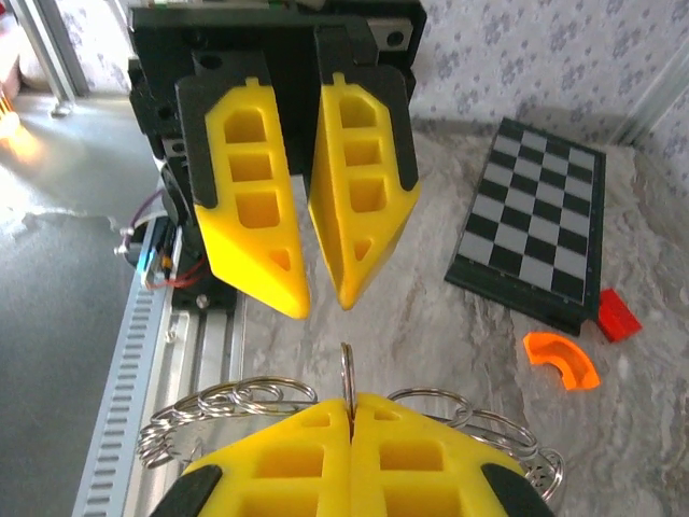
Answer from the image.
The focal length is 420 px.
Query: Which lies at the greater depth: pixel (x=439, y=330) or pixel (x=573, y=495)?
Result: Pixel (x=439, y=330).
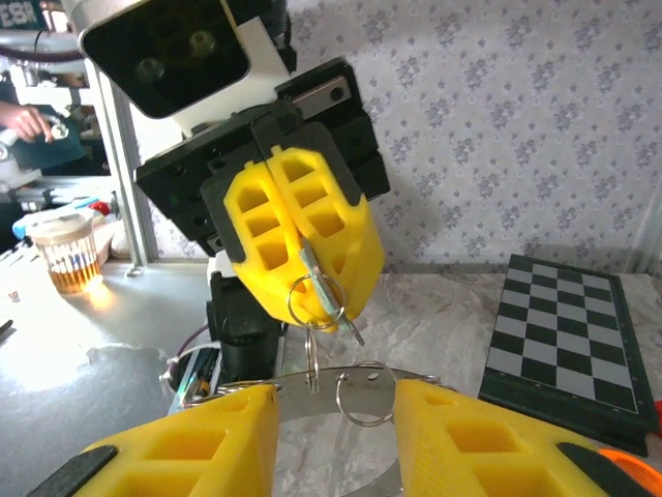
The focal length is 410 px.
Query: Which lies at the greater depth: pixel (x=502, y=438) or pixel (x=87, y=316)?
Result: Pixel (x=87, y=316).
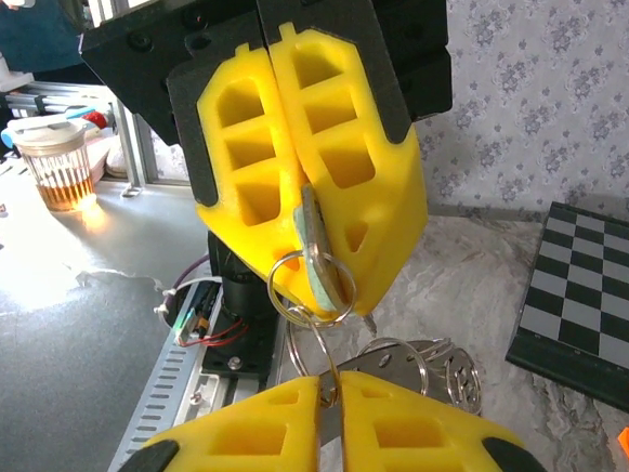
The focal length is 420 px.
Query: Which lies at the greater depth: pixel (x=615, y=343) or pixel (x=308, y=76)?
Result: Pixel (x=615, y=343).
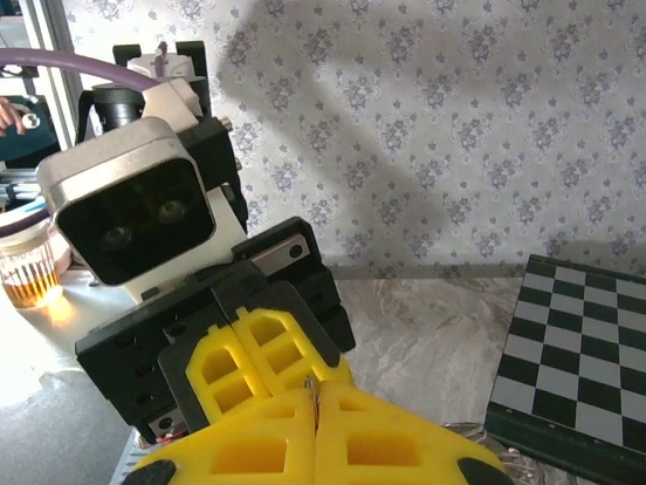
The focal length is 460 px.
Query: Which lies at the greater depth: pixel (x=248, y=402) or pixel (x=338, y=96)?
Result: Pixel (x=338, y=96).
